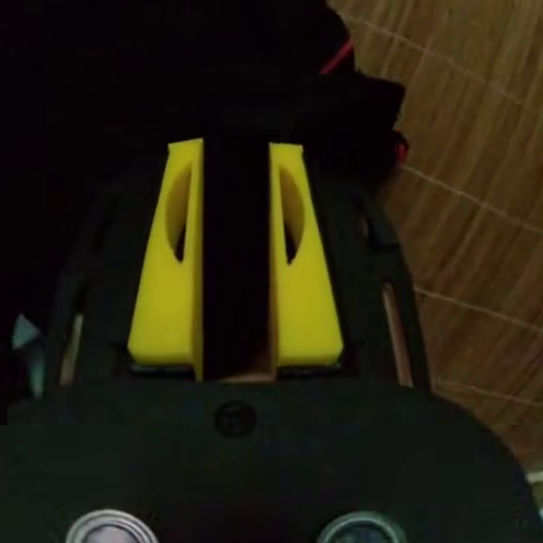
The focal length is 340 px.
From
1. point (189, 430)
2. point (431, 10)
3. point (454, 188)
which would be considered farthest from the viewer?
point (454, 188)

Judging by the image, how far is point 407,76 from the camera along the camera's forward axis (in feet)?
0.514

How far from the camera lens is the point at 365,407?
0.187 ft

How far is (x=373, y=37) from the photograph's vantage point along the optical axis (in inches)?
5.82

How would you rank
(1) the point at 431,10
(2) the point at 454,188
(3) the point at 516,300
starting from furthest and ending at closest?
(3) the point at 516,300
(2) the point at 454,188
(1) the point at 431,10

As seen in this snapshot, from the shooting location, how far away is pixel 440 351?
0.784 feet

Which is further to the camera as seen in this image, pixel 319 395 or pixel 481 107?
pixel 481 107

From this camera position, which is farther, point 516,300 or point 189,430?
point 516,300

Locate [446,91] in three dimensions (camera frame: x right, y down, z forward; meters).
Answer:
(0.102, -0.093, 0.158)

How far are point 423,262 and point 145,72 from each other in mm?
206

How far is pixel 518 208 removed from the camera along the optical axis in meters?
0.187

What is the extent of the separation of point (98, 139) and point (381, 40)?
183 millimetres

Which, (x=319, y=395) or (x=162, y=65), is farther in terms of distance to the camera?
(x=162, y=65)

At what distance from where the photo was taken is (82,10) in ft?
0.480

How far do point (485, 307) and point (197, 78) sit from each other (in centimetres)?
24.4

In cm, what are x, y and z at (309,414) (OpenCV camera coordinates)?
(0.6, 2.4, 5.6)

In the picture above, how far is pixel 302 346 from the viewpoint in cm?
7.0

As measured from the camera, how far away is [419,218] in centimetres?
19.4

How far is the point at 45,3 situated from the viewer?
14.3 centimetres

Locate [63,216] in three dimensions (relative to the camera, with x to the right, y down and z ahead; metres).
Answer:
(-0.148, -0.031, 0.213)

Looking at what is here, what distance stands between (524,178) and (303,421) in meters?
0.210

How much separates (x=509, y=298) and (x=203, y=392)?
242 mm

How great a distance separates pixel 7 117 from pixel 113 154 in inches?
3.95
